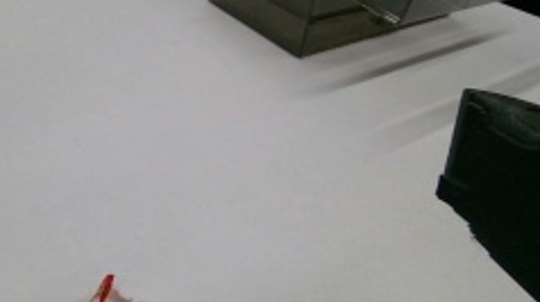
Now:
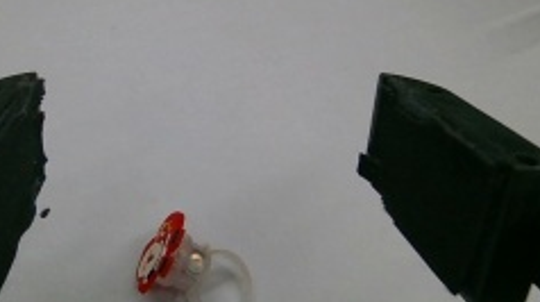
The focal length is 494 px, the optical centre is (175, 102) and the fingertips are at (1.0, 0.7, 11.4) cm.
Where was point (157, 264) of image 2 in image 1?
out of view
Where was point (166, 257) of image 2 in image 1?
out of view
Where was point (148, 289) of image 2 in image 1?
out of view
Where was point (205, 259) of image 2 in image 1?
out of view
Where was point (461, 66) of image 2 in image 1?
[352, 160]
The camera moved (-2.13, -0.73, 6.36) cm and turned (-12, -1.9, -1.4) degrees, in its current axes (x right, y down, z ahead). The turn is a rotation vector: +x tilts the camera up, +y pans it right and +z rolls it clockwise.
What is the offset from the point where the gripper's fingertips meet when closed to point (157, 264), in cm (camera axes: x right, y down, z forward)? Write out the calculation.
Same point in image 1: out of view, so can't triangulate
Estimated depth ~ 13.6 cm
Right of the camera = (x - centre x) * depth / focal length = (157 - 175) * 13.6 / 494 = -0.5 cm
Down from the camera = (y - centre y) * depth / focal length = (264 - 102) * 13.6 / 494 = 4.5 cm
Offset = (right, down, depth) - fingertips = (-0.5, 4.5, 13.6) - (1.0, 0.7, 11.4) = (-1.5, 3.8, 2.2) cm
Would closing now pinch that exact spot? no
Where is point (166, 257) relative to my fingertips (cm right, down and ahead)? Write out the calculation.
Same point in image 1: out of view, so can't triangulate
Estimated depth ~ 13.4 cm
Right of the camera = (x - centre x) * depth / focal length = (166 - 175) * 13.4 / 494 = -0.2 cm
Down from the camera = (y - centre y) * depth / focal length = (257 - 102) * 13.4 / 494 = 4.2 cm
Offset = (right, down, depth) - fingertips = (-0.2, 4.2, 13.4) - (1.0, 0.7, 11.4) = (-1.2, 3.5, 2.0) cm
Would closing now pinch that exact spot? no
